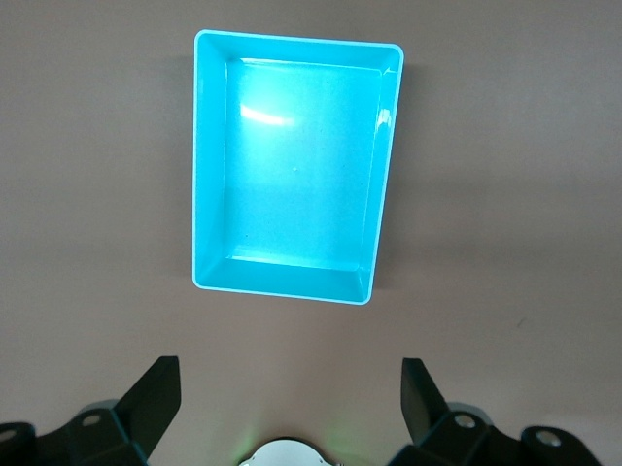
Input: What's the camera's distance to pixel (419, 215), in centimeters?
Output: About 57.1cm from the camera.
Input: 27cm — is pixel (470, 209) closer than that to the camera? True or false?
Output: false
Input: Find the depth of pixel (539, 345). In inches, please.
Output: It's 24.4in away.
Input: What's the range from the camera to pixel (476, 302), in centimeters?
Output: The depth is 60.5cm.
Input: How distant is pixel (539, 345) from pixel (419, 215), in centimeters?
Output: Roughly 30.6cm.
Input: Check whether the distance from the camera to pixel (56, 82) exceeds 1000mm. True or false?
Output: false
